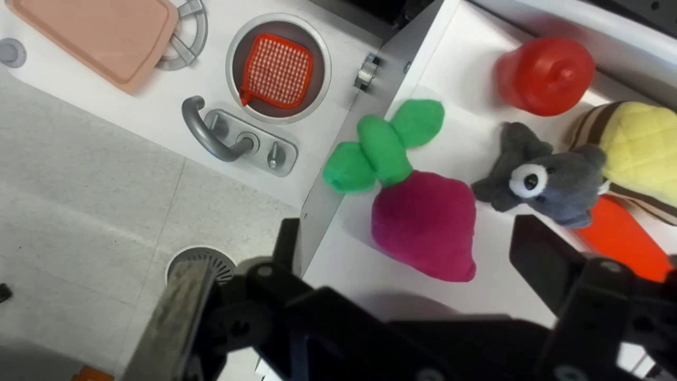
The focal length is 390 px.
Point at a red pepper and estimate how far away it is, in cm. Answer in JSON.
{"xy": [548, 76], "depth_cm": 19.3}
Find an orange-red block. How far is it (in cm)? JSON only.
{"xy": [627, 237], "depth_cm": 24.5}
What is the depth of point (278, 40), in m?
0.627
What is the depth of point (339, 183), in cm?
23.6
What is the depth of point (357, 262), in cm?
26.7
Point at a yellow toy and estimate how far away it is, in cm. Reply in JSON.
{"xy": [643, 145], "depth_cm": 19.8}
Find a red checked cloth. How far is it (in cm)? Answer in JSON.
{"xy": [281, 69], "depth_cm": 63.9}
